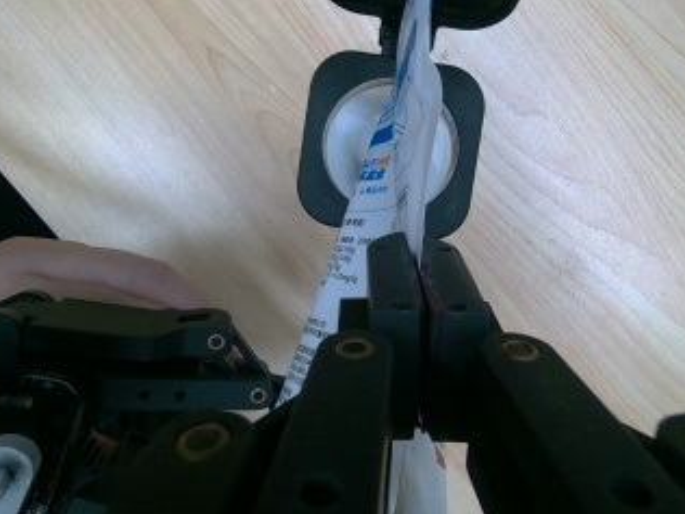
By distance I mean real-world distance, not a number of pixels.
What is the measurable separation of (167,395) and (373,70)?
143 mm

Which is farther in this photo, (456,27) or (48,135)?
(48,135)

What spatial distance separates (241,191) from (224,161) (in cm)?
2.0

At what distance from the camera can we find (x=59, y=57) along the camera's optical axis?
0.921ft

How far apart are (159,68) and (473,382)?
0.27 metres

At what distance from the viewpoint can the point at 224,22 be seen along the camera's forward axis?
0.27 meters

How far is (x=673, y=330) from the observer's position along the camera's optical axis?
0.27m

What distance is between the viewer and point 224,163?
279 millimetres

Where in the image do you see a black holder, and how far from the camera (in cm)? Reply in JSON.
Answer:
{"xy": [464, 116], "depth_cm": 19.1}

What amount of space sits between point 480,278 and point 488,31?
0.14 meters

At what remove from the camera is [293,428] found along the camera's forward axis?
5.8cm

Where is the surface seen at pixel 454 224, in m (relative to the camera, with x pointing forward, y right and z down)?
(0.194, 0.047, -0.014)

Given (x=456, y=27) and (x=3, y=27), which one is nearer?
(x=456, y=27)

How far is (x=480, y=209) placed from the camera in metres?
0.27

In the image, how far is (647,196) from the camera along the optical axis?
26.9cm

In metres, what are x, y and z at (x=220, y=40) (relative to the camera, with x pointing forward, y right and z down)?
(0.275, -0.070, -0.125)

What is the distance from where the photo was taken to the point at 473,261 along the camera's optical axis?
276 millimetres
